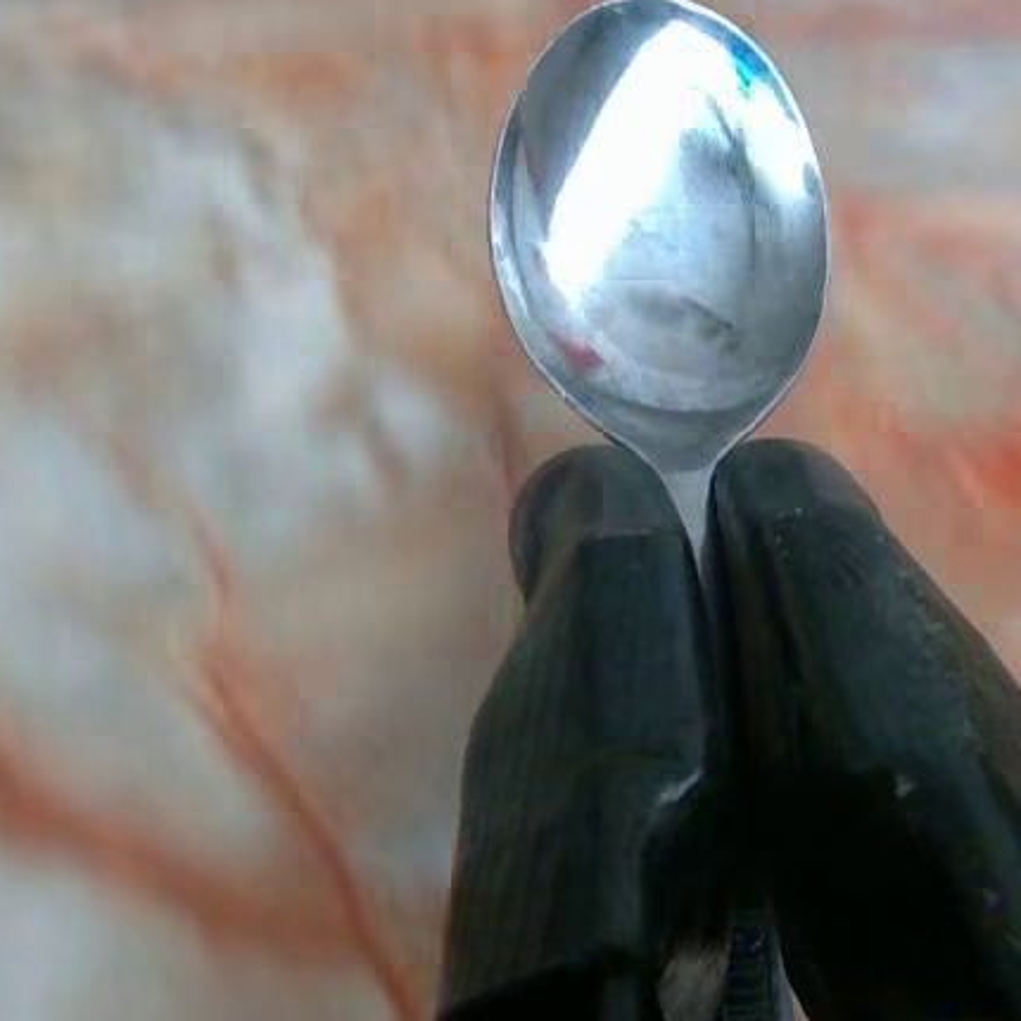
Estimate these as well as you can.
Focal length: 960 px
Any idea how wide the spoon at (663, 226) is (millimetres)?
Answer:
approximately 41 millimetres
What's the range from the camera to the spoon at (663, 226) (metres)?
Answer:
approximately 0.11 metres
